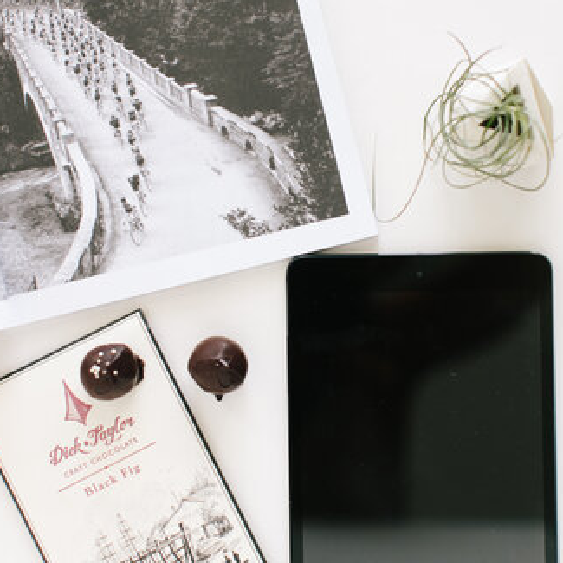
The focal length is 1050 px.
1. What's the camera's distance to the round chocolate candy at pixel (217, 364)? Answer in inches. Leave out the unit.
20.5
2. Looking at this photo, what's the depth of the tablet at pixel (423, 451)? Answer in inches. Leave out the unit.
21.1
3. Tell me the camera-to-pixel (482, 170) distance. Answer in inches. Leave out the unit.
20.8
